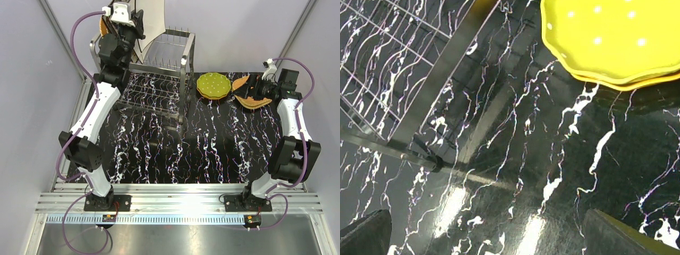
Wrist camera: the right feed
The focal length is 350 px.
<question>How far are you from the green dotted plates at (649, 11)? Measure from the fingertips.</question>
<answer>approx. 299 mm</answer>
